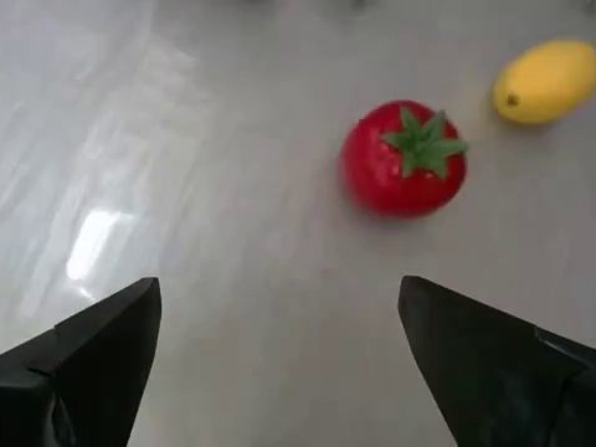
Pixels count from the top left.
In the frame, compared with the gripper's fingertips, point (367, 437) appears lower.
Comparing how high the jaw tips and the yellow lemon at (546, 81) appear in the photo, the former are lower.
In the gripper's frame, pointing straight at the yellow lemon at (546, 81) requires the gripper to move up.
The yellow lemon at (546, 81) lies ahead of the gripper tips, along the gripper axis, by 6.9 inches.
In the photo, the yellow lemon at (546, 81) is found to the right of the gripper.
